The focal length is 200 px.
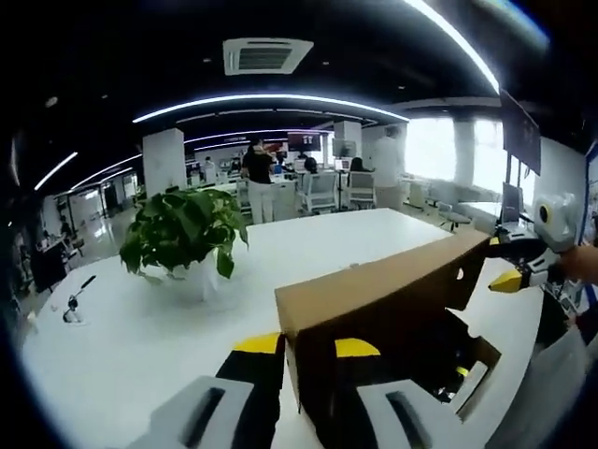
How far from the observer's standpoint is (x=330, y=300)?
0.345 feet

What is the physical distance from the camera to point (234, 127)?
5111 millimetres

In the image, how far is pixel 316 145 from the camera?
309.7 cm

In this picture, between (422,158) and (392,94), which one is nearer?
(392,94)

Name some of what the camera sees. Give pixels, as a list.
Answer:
- white tabletop (140, 346)

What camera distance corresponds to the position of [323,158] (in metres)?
5.390

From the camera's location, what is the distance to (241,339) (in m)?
0.358

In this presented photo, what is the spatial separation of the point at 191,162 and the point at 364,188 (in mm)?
5296

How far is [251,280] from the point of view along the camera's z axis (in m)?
0.560

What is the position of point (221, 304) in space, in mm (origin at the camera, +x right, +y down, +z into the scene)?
(-223, 156, 456)

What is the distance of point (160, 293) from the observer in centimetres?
47.6

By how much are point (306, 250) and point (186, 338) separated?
511mm

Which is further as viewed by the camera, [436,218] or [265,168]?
[436,218]

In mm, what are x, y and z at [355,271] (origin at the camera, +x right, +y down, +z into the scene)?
(32, 19, 133)

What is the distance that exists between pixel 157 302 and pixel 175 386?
11.98 inches

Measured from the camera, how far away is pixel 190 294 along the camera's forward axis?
44.5cm

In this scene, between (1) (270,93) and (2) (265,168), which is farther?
(1) (270,93)

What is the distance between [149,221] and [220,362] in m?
0.329
